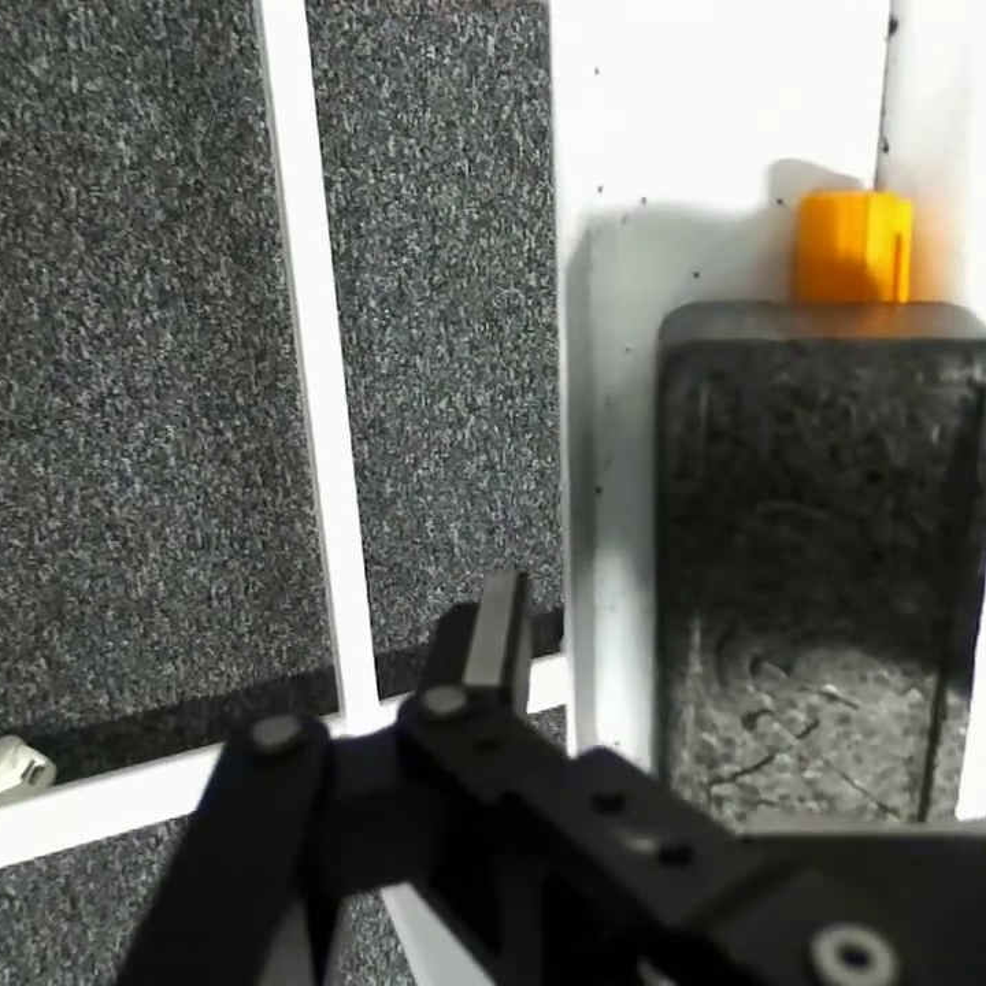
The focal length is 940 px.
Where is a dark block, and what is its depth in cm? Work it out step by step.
Position in the image: (838, 408)
Opposite edges: (657, 562), (984, 565)
Size in pixels = √((984 − 657)² + (565 − 562)²) = 327 px
Actual size ≈ 4.9 cm
Distance = focal length × actual size ÷ size in pixels = 940 × 4.9 ÷ 327 = 14.1 cm
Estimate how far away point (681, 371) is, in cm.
13.5
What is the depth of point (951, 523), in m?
0.139
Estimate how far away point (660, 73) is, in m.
0.146
